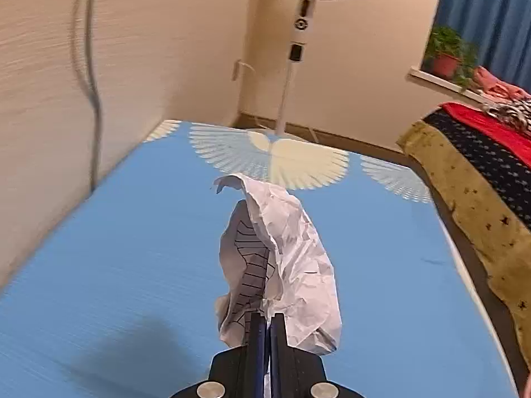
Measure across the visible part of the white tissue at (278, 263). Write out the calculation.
Actual span ≈ 4.9 cm
Endpoints: (221, 263), (331, 263)
Span in the image = 331 - 221 = 110 px
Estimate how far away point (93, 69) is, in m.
0.30
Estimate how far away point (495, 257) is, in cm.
59.9
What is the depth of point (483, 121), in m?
0.81
